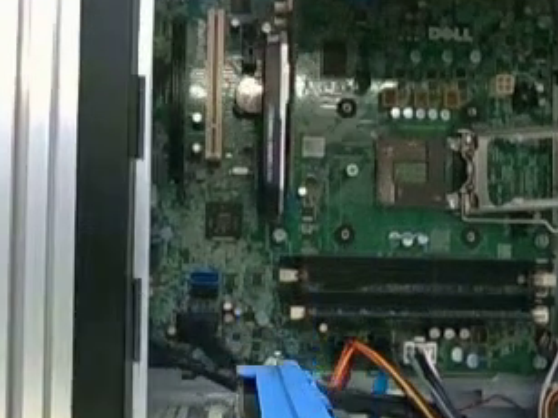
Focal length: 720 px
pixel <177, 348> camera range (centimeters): 37.8
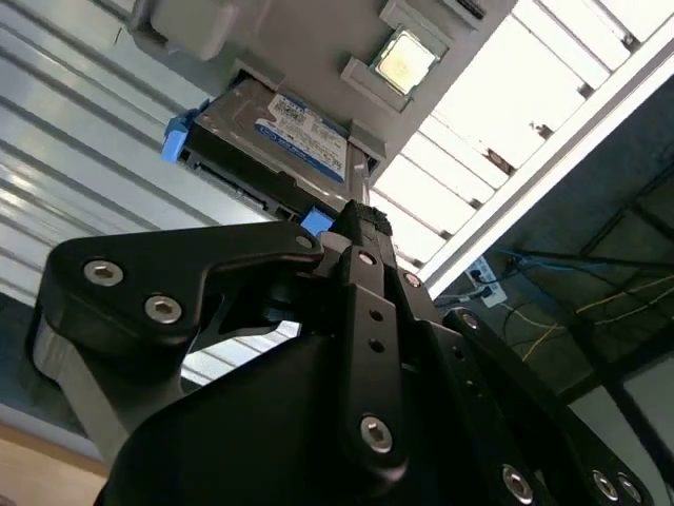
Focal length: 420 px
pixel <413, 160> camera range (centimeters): 35.5
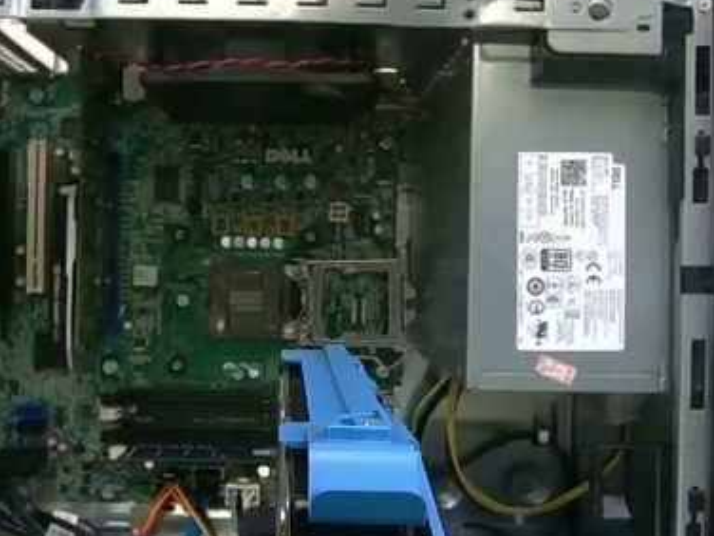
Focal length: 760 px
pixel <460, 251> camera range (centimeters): 31.2
